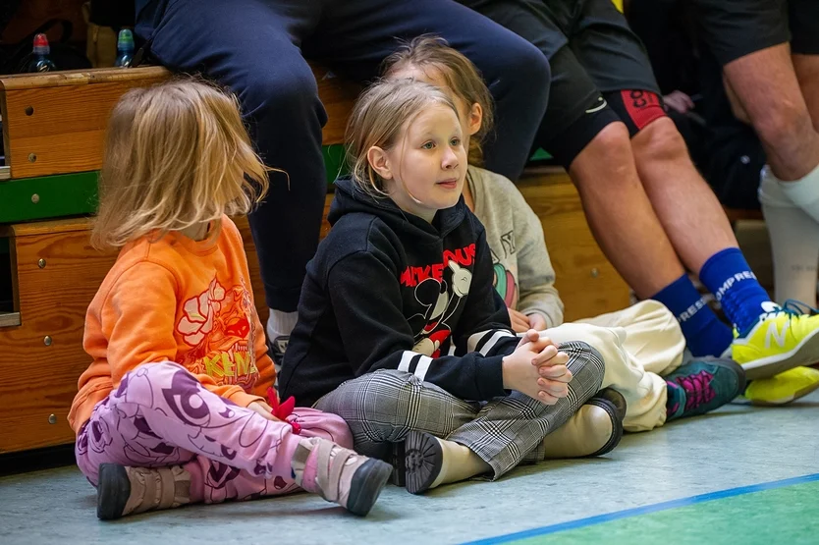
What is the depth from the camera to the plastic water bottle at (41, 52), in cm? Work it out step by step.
Edges: (40, 32), (40, 72)
Physical size across the view ≈ 5.6 cm
Apparent size = 72 - 32 = 40 px
Focal length ≈ 4810 px
Depth = focal length × physical size / apparent size = 4810 × 5.6 / 40 = 673.4 cm
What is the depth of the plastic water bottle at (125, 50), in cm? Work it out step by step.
Edges: (127, 28), (123, 66)
Physical size across the view ≈ 5.5 cm
Apparent size = √((127 - 123)² + (66 - 28)²) = 38 px
Depth = focal length × physical size / apparent size = 4810 × 5.5 / 38 = 696.2 cm
